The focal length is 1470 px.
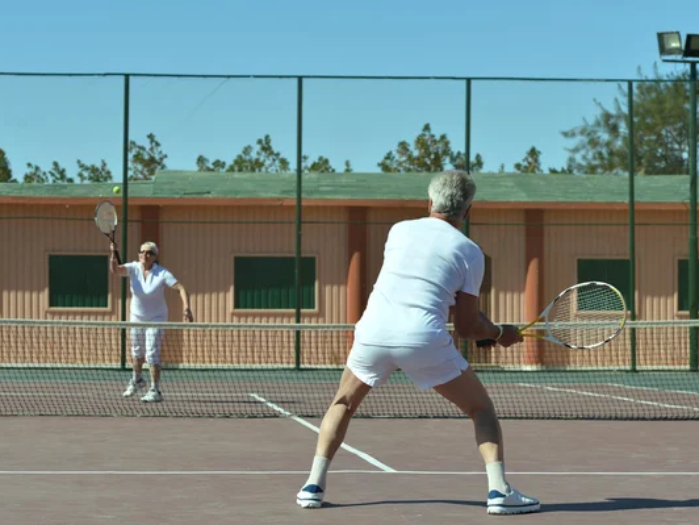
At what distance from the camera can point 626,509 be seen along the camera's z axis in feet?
23.4

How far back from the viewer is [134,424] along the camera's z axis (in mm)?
12061

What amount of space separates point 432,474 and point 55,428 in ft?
13.6

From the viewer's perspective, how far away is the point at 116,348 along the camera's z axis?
22247mm

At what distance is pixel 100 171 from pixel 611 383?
1127 inches

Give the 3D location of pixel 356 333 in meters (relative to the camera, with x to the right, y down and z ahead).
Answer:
(0.03, 0.33, 6.82)

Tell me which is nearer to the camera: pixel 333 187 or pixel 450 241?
pixel 450 241

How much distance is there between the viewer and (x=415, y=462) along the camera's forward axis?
929 centimetres

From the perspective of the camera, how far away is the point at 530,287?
2455 cm

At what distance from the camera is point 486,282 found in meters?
24.7

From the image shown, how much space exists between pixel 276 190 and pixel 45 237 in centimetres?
398

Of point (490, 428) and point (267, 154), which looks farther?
point (267, 154)

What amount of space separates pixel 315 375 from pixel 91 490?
13.4 m

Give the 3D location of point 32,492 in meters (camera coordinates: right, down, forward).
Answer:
(-1.65, 1.19, 7.60)

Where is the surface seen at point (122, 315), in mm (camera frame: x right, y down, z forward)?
(-3450, 800, 22311)

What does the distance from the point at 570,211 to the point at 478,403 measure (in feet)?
59.8

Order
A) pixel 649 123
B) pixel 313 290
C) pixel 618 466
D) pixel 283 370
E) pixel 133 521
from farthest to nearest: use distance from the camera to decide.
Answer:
pixel 649 123 → pixel 313 290 → pixel 283 370 → pixel 618 466 → pixel 133 521

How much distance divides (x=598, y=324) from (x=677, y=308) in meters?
15.5

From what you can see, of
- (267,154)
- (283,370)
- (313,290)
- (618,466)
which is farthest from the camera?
(267,154)

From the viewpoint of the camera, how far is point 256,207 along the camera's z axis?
956 inches

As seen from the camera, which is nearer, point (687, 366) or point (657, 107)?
point (687, 366)

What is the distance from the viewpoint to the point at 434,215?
687 centimetres

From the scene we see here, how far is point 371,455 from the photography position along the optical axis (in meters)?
9.66
